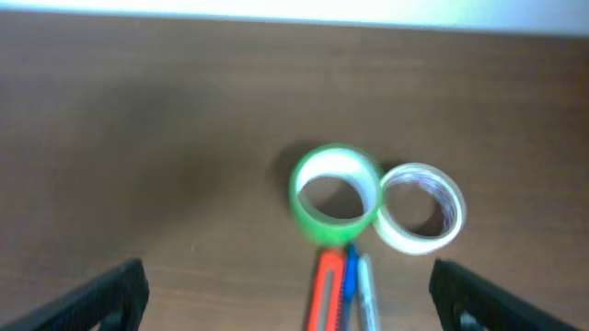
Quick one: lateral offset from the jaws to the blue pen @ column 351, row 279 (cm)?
5.6 right

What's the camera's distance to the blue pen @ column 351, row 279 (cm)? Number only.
28.8

